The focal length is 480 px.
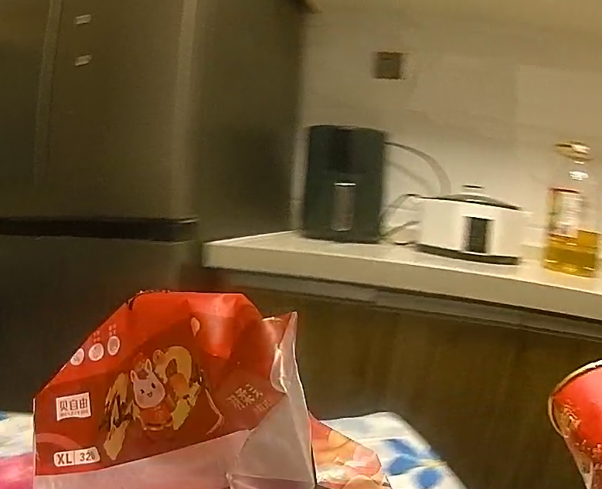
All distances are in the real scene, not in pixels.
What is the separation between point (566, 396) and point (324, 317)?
71.8 cm

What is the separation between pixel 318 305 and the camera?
91.8 cm

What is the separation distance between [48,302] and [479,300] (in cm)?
89.4

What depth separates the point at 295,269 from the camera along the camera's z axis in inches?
35.85

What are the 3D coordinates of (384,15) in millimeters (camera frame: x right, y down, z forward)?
(262, -733, 1370)

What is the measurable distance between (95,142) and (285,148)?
0.611m

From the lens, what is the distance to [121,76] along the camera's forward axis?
2.800 feet

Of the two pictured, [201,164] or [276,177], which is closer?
[201,164]

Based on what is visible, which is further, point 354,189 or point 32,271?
point 354,189

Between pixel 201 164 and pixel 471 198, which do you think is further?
pixel 471 198

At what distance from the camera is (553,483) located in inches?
31.21

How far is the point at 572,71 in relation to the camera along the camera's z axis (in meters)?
1.222

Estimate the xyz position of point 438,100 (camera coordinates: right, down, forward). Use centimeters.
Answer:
(40.6, -44.1, 134.8)

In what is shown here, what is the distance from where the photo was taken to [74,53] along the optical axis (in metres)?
0.883

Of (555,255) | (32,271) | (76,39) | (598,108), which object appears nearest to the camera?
(76,39)

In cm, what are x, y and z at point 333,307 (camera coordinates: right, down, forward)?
(6.2, 11.9, 91.0)

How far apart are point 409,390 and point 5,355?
971 millimetres

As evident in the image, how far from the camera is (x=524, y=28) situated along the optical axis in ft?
4.109

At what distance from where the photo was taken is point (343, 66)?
142.0 centimetres

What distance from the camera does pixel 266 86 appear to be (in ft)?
3.907

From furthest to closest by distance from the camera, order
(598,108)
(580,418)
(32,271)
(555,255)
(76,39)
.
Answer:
(598,108)
(555,255)
(32,271)
(76,39)
(580,418)

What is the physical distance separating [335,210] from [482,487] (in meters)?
0.716

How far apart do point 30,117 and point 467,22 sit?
1224 mm
